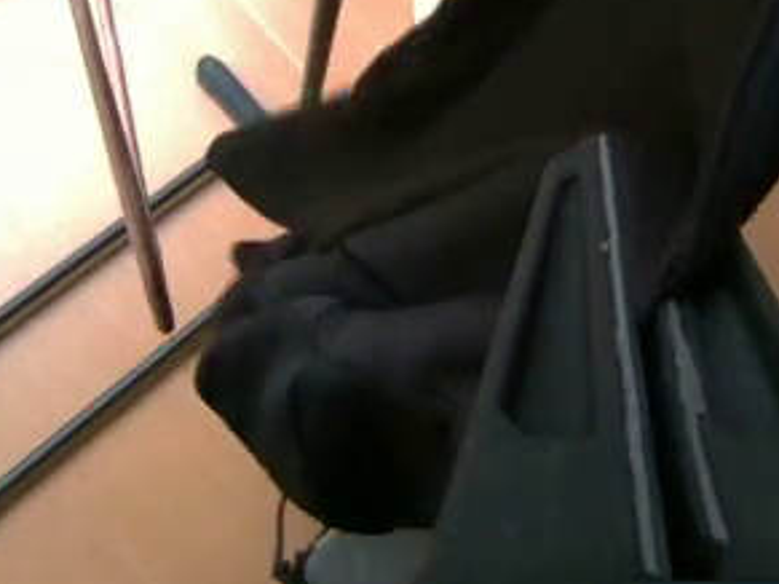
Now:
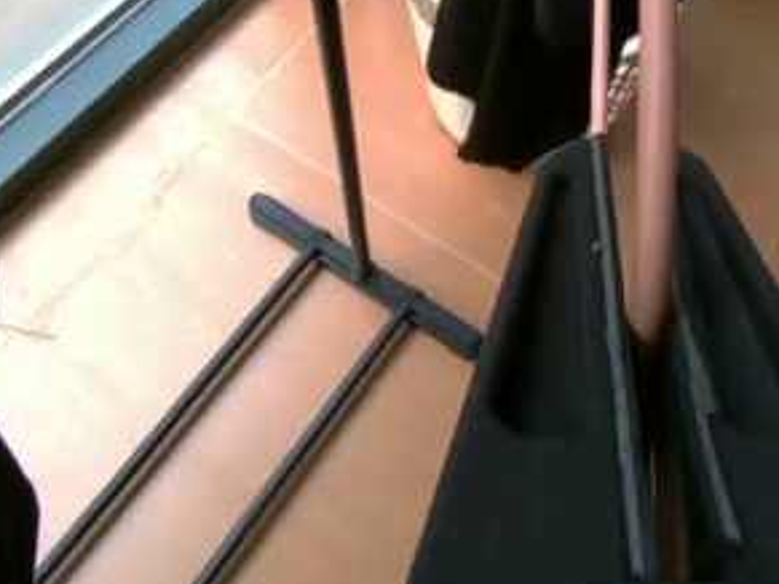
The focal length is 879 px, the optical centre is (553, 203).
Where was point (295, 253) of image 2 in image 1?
[233, 125]
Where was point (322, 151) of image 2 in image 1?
[294, 32]
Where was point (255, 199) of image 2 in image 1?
[205, 60]
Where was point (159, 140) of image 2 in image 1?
out of view
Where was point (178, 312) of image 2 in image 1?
[97, 155]
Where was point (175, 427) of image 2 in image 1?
[68, 273]
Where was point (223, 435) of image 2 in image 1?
[116, 293]
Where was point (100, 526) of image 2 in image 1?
out of view
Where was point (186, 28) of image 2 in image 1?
out of view
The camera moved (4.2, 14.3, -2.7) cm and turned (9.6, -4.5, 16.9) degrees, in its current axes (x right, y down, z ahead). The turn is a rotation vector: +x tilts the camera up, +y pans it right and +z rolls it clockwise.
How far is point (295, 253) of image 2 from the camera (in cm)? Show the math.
Same point in image 1: (233, 125)
Lens distortion: small
Corrected for the turn = (233, 125) rotated by (-9.6, 4.5, -16.9) degrees = (319, 356)
Shift in y = 356 − 253 = 103 px
Pixels from centre = 356 − 203 = 153 px
Depth = (focal length × move down − pixels from centre × move ahead) ÷ shift = (879 × 14.3 − 153 × (-2.7)) ÷ 103 = (12569.7 − (-413.1)) ÷ 103 = 12982.8 ÷ 103 = 126.0 cm
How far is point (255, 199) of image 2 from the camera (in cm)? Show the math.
Same point in image 1: (205, 60)
Lens distortion: small
Corrected for the turn = (205, 60) rotated by (-9.6, 4.5, -16.9) degrees = (279, 302)
Shift in y = 302 − 199 = 103 px
Pixels from centre = 302 − 203 = 99 px
Depth = (focal length × move down − pixels from centre × move ahead) ÷ shift = (879 × 14.3 − 99 × (-2.7)) ÷ 103 = (12569.7 − (-267.3)) ÷ 103 = 12837 ÷ 103 = 124.6 cm
